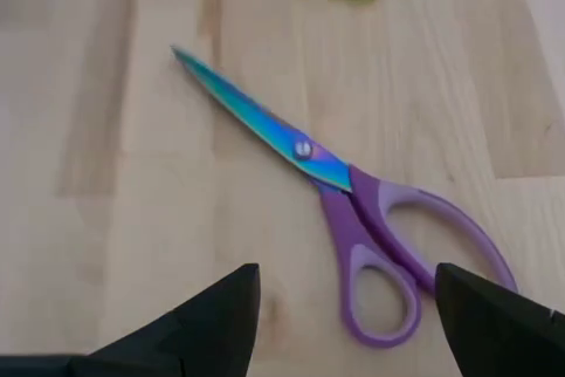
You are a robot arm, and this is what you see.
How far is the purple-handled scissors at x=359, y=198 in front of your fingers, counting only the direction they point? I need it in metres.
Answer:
approximately 0.069 m
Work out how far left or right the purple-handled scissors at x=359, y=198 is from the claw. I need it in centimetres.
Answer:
1.2 cm right
